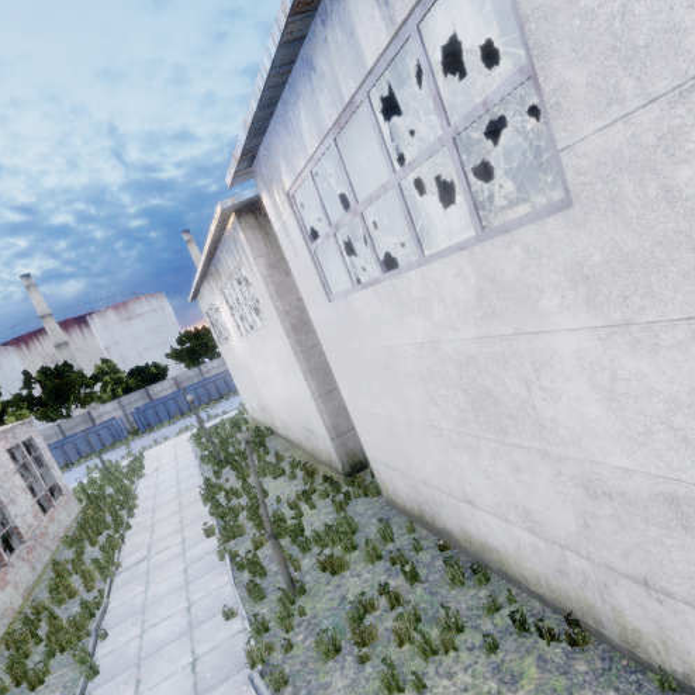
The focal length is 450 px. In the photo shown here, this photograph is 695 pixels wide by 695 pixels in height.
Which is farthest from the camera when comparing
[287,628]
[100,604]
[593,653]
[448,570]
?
[100,604]

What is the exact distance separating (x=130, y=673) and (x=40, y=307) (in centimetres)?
7676

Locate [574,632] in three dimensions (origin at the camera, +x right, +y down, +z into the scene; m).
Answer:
(2.74, 3.44, 5.10)

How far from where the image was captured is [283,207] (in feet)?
28.8

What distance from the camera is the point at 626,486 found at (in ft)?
12.9

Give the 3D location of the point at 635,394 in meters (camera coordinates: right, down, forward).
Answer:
(2.30, 0.39, 3.52)

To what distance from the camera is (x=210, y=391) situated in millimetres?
44172

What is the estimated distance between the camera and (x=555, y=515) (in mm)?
4982

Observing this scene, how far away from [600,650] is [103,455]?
41.6m

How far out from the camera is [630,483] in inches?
152

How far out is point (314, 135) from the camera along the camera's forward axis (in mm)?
6615

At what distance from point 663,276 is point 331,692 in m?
6.40

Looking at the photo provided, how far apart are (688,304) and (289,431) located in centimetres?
1615

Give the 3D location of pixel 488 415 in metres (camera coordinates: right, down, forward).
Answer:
(1.73, 0.85, 5.40)

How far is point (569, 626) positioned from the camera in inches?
201

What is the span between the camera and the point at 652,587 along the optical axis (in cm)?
408

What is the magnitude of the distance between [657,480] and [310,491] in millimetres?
10282

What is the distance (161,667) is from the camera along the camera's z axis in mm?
7796

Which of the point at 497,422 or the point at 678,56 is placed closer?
the point at 678,56

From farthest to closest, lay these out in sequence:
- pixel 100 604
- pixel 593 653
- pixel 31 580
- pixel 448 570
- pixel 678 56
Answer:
pixel 31 580
pixel 100 604
pixel 448 570
pixel 593 653
pixel 678 56

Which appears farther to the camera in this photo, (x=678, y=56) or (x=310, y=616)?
(x=310, y=616)

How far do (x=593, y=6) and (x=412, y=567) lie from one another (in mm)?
7427

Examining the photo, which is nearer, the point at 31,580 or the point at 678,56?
the point at 678,56
